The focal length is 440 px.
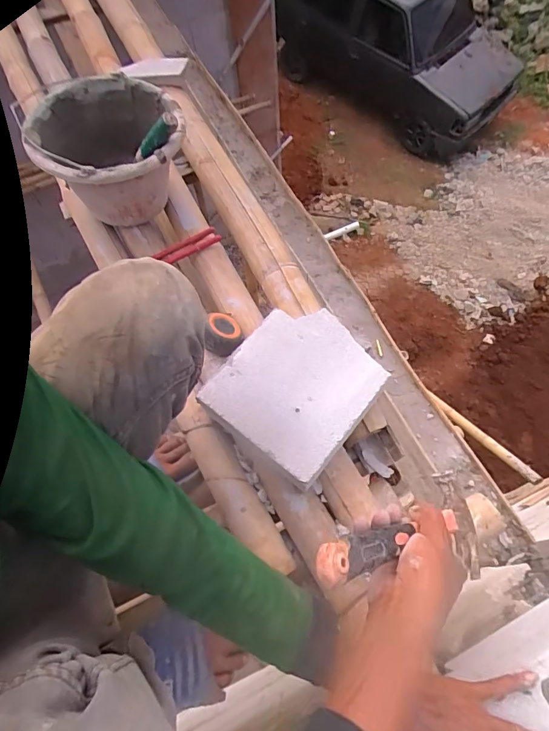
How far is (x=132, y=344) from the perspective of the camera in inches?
13.38

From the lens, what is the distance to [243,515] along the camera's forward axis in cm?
61.7

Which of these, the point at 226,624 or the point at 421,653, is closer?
the point at 421,653

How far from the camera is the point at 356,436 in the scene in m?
0.675

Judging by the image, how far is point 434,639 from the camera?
32.2 centimetres

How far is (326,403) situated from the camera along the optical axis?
0.603 m

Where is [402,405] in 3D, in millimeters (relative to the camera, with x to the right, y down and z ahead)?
(391, 124, 1337)

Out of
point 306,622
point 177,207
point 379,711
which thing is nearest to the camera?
point 379,711

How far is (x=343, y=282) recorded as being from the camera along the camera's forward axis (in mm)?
1537

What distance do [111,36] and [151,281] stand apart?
1.159m

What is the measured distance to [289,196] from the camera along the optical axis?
1.723 m

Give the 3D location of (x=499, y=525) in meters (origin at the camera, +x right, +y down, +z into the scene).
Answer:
(0.342, 0.244, 0.663)

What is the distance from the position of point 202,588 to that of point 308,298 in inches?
19.85

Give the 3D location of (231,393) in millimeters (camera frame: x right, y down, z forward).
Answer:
(-60, 39, 611)

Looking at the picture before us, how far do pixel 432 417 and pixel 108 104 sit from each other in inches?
44.45

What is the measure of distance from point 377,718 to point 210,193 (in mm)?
876

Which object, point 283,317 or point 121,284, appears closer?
point 121,284

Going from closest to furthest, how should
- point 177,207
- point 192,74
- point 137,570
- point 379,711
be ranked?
1. point 379,711
2. point 137,570
3. point 177,207
4. point 192,74

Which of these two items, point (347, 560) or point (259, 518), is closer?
point (347, 560)

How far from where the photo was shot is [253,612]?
0.404 m

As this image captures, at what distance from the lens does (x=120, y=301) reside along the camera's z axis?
340mm

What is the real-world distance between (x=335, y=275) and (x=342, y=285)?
0.047 metres

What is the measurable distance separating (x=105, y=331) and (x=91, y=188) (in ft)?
1.596
